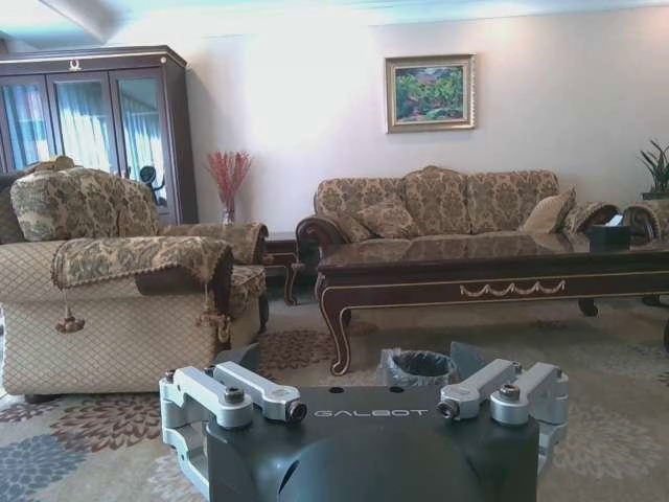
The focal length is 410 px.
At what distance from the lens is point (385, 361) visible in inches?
51.98

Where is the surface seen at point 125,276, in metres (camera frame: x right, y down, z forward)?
(-0.755, 0.070, 1.468)

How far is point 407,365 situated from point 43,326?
4.715ft

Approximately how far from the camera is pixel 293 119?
148.58 inches

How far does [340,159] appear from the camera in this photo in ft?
12.519

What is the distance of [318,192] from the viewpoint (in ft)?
11.754

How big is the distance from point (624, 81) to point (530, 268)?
301.7 cm

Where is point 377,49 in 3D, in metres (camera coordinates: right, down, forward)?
(0.363, -1.853, 3.674)

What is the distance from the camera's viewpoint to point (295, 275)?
10.206 ft

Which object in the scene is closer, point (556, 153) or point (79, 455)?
point (79, 455)

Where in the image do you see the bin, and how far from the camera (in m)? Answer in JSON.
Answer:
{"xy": [420, 366], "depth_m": 1.405}

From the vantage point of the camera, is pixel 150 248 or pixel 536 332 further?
pixel 536 332

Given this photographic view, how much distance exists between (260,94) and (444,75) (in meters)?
1.666

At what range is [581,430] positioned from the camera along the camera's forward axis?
1.352m

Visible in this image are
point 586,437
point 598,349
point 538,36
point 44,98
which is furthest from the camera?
point 538,36

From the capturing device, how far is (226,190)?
3.688 meters

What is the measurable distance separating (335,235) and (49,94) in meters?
2.654

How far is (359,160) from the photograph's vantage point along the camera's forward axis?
12.513 ft

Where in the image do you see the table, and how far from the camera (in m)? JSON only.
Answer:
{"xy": [491, 276], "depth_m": 1.802}
